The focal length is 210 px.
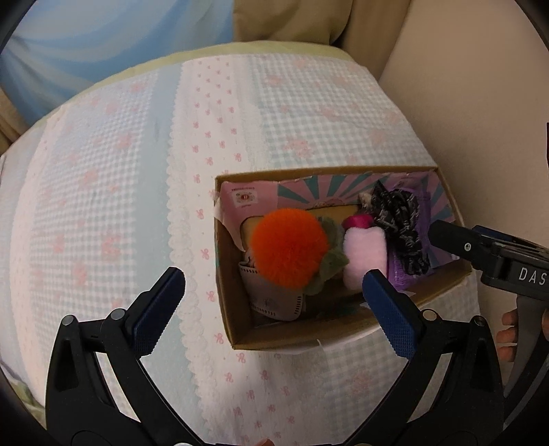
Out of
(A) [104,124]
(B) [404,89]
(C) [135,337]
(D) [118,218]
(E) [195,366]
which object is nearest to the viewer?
(C) [135,337]

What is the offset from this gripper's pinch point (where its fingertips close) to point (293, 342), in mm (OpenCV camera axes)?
(18, 80, 36)

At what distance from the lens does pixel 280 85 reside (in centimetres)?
42.4

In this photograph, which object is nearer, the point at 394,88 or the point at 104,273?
the point at 104,273

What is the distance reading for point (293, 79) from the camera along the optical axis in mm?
437

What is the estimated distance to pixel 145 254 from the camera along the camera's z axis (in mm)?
259

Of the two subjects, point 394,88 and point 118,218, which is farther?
point 394,88

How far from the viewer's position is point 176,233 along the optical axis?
27.6cm

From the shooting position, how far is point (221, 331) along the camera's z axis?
231 mm

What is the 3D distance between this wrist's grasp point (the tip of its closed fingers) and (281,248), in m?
0.02

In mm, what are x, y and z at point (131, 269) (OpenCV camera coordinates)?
(-208, 76, 248)

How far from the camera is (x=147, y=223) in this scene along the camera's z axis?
27.7 cm

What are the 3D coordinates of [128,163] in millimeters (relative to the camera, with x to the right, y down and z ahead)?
(-276, -103, 317)

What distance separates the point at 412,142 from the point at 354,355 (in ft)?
1.44

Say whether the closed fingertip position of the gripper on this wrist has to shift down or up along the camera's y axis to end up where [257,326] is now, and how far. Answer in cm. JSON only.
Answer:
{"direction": "down", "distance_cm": 9.3}

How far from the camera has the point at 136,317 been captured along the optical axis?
0.06 meters

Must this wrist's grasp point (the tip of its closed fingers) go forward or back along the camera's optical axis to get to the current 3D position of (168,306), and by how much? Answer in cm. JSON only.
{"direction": "back", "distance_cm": 4.4}

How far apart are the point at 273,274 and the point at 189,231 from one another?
17.6 cm

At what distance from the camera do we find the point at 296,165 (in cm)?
33.3

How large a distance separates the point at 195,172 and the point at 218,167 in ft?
0.12

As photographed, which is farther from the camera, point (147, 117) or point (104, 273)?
point (147, 117)

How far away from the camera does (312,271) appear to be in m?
0.15

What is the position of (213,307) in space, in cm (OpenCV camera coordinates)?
(-7.7, 11.5, 24.2)

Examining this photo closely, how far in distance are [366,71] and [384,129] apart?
250 mm

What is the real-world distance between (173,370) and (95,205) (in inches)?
12.01

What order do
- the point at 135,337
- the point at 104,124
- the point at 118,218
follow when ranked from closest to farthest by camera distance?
1. the point at 135,337
2. the point at 118,218
3. the point at 104,124

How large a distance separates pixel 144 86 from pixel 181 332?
59.5cm
